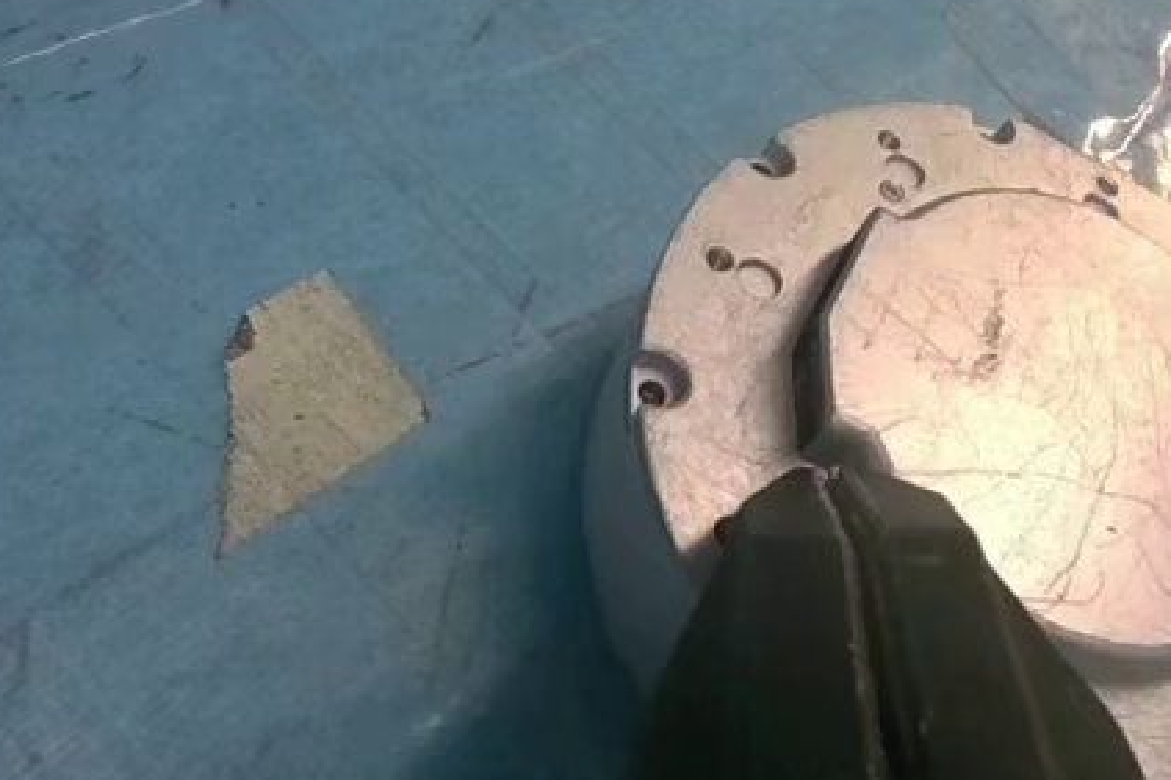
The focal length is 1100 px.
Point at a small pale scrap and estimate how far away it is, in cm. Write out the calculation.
Location: (319, 396)
Opposite edges: (233, 341), (327, 484)
Size in pixels = √((327 − 233)² + (484 − 341)²) = 171 px
Physical size ≈ 2.1 cm
Distance from the camera = focal length × physical size ÷ size in pixels = 1100 × 2.1 ÷ 171 = 13.5 cm
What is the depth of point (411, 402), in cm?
13.4
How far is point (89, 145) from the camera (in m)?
0.133
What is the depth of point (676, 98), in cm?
17.5
